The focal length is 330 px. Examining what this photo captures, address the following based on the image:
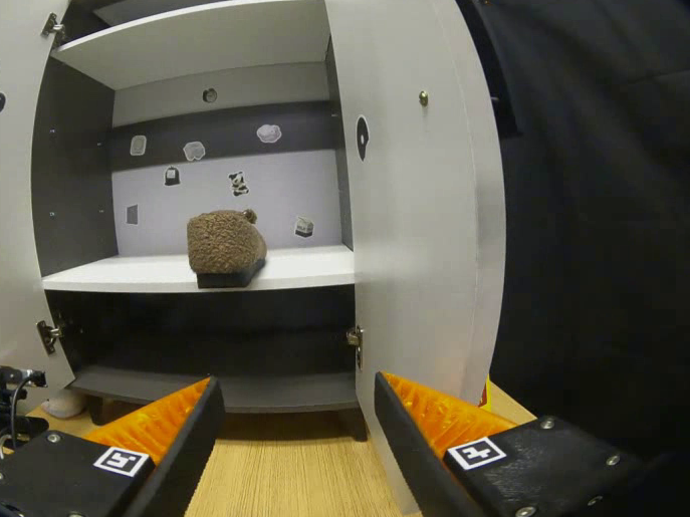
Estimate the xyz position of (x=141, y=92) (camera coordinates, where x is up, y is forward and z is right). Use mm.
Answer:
(419, 514, -445)

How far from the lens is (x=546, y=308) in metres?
0.81

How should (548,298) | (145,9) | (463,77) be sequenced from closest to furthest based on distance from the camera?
1. (463,77)
2. (145,9)
3. (548,298)

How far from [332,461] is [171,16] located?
82.6 cm

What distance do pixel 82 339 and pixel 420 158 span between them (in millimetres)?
599

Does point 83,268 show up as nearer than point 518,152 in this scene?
Yes

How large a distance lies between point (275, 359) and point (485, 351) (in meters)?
0.45

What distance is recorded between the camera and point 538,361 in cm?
82.2

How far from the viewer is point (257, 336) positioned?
600 mm

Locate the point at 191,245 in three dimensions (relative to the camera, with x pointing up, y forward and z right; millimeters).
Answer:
(13, 290, -151)

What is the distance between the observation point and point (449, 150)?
0.401 ft

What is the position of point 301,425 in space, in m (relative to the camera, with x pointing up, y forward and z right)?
(-0.341, 0.496, -0.062)

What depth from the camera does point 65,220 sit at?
1.279 feet

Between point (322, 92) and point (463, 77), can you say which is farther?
point (322, 92)

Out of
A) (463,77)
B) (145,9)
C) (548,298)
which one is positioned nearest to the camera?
(463,77)

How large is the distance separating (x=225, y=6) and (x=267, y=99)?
0.898ft

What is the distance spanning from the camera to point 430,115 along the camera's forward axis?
130 millimetres

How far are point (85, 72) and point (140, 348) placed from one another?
2.123 feet

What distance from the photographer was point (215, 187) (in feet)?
1.97

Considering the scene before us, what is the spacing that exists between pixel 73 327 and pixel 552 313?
3.786 ft

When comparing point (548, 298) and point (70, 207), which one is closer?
point (70, 207)

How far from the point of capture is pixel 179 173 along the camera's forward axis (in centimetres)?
57.8

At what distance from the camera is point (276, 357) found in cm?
52.0
